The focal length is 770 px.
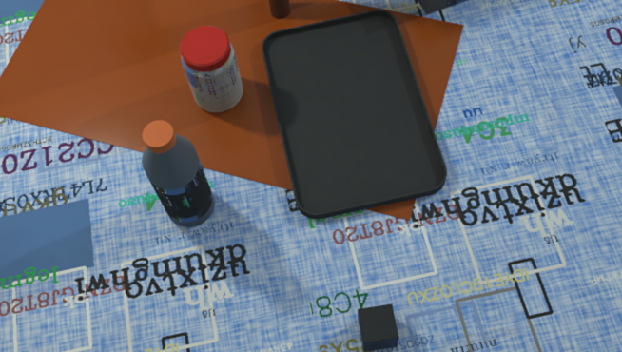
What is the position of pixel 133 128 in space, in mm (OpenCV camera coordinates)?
(-215, -57, 934)

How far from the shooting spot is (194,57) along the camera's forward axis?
0.853 m

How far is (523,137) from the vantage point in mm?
898

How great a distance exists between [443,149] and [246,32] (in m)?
0.296

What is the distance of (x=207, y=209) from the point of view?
860 mm

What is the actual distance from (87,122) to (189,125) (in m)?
0.128

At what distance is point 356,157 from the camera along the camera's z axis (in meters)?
0.894

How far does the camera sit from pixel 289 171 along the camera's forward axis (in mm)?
881

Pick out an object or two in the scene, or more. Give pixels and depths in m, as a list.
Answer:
- tray (351, 115): 0.920 m
- jar (211, 68): 0.856 m

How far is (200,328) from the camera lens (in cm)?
81.6

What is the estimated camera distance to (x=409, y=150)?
2.934ft

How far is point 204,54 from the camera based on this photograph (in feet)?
2.803

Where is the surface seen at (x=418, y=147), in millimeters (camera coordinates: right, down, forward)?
(124, -32, 895)
